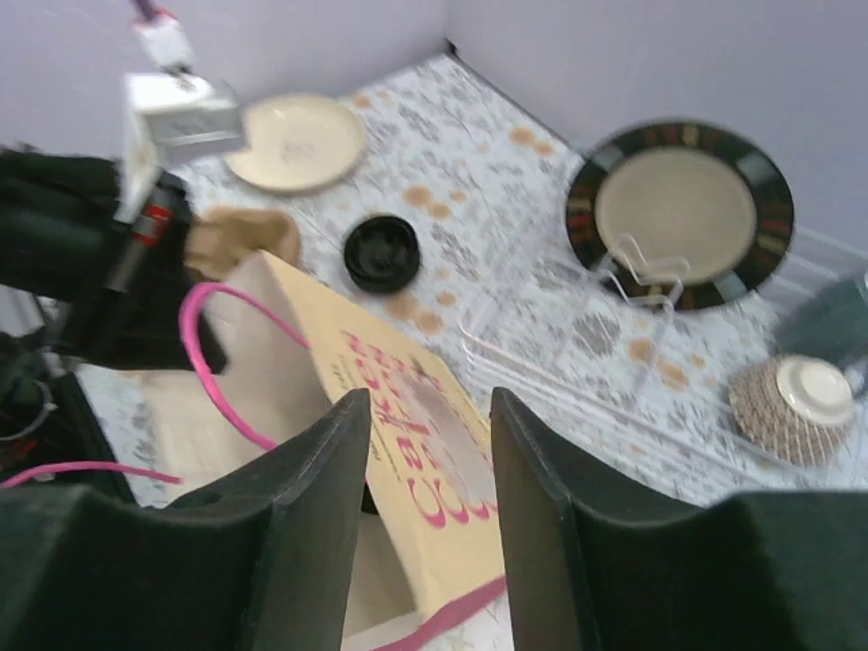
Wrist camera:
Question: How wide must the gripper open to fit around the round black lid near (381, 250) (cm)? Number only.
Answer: 8.8

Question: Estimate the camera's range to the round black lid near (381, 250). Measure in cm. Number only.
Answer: 63.4

